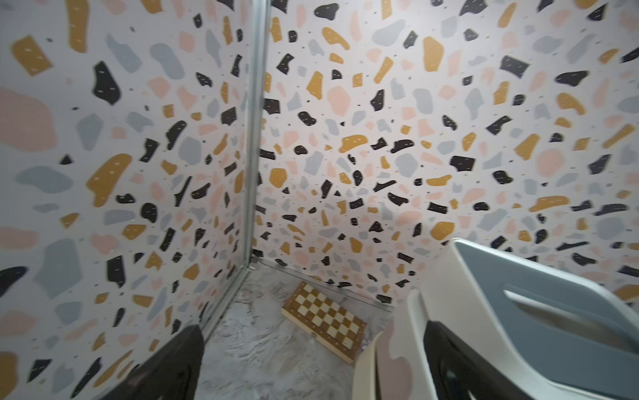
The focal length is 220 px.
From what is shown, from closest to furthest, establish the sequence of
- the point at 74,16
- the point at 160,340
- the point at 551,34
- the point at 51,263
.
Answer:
the point at 74,16 < the point at 51,263 < the point at 551,34 < the point at 160,340

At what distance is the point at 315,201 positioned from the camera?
26.96 inches

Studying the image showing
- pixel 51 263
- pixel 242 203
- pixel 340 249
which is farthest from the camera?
pixel 340 249

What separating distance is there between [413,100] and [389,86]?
6.3 cm

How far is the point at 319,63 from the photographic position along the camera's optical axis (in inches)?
19.93

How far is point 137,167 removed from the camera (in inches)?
13.60

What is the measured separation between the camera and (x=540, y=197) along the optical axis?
541 mm

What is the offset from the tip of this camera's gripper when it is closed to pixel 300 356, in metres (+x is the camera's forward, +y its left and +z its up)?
(0.509, 0.041, -0.323)

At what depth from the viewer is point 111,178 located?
1.023 ft

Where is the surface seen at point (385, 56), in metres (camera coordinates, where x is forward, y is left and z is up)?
(0.477, -0.147, 0.302)

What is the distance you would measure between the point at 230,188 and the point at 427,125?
1.702ft

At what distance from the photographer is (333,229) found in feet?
2.37

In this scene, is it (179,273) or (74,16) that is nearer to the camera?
(74,16)

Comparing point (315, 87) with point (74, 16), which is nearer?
point (74, 16)

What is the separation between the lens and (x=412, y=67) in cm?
47.6

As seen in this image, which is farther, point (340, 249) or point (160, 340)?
point (340, 249)

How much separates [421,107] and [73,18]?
0.56 meters

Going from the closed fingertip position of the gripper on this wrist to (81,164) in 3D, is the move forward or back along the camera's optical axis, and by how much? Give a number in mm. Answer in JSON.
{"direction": "forward", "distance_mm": 178}

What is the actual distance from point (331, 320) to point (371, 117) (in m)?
0.54

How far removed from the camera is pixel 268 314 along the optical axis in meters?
0.68

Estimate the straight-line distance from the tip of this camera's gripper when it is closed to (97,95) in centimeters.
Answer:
36.2

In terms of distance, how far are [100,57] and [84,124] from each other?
0.248ft

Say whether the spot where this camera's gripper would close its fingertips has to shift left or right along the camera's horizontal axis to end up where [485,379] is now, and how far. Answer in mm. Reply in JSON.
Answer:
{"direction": "right", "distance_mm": 48}

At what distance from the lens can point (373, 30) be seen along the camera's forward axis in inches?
18.07

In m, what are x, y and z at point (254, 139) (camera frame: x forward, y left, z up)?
(0.608, 0.167, 0.174)

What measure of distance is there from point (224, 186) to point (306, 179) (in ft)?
0.73

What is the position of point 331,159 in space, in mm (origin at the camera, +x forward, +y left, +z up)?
(610, -42, 123)
